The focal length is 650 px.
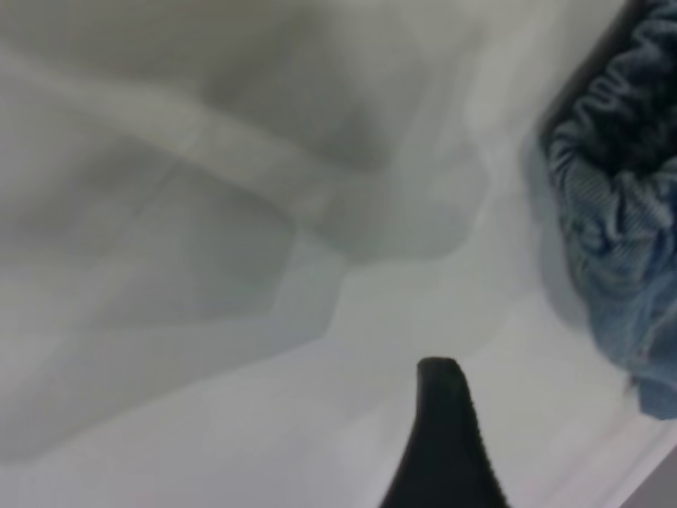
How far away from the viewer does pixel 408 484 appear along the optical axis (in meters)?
0.084

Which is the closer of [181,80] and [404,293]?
[181,80]

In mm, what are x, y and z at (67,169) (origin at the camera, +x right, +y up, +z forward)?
(-34, 11, 80)

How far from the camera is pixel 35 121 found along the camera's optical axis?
0.075 metres

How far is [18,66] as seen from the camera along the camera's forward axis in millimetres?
71

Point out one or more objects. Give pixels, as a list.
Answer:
- gathered waistband [624, 202]

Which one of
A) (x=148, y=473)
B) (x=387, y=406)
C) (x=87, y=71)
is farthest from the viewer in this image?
(x=387, y=406)

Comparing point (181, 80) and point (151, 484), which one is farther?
point (151, 484)

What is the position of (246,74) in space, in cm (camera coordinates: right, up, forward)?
(-1.3, 2.5, 8.8)

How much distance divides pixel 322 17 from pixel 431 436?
62 mm

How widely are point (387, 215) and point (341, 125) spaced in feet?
0.086

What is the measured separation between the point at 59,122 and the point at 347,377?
9.1cm

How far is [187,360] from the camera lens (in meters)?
0.112

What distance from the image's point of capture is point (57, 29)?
0.072 meters

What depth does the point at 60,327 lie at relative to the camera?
92 millimetres

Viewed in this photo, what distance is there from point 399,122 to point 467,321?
7.6cm

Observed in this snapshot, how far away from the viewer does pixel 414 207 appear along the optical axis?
0.130m

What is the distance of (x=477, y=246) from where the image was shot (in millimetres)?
154
